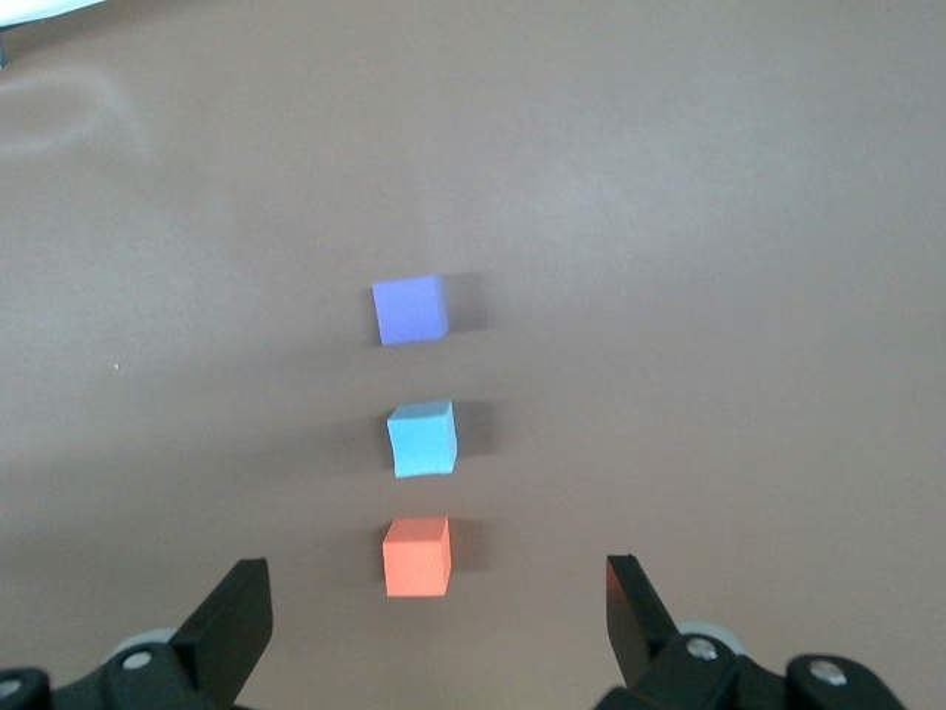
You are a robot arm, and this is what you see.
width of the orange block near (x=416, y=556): 7.2 centimetres
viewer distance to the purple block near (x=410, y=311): 54.5 centimetres
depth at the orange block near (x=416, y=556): 58.9 centimetres
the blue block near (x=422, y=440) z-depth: 56.8 centimetres
